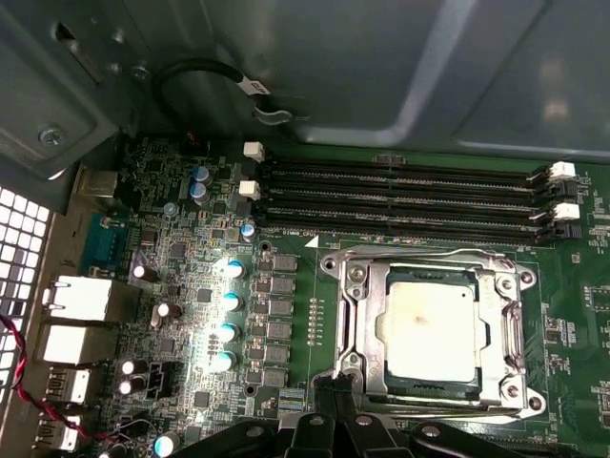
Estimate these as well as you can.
Q: How far away from the viewer does the cpu at pixel x=431, y=330 sit?
1: 318 mm
2: 167 mm
3: 88 mm
4: 606 mm
A: 2
Q: How far away from the viewer does pixel x=311, y=192 sit?
1: 421 mm
2: 192 mm
A: 2
Q: How far away from the viewer does pixel x=336, y=146 sit?
1: 200 mm
2: 348 mm
A: 1
Q: How far away from the viewer does pixel x=457, y=208 sit?
1: 373 mm
2: 747 mm
3: 93 mm
4: 187 mm
A: 4
Q: How far away from the viewer does pixel x=443, y=203 sit?
1: 45 mm
2: 92 mm
3: 386 mm
4: 188 mm
A: 4
Q: How far away from the viewer does pixel x=19, y=372 sit?
1: 113 mm
2: 204 mm
A: 1
Q: How far are the cpu at pixel x=431, y=330 and pixel x=443, y=203 from each other?
1: 109 mm
2: 63 mm
A: 2
Q: Along the viewing direction, how far away is pixel x=161, y=274?
1: 184 mm
2: 124 mm
A: 1
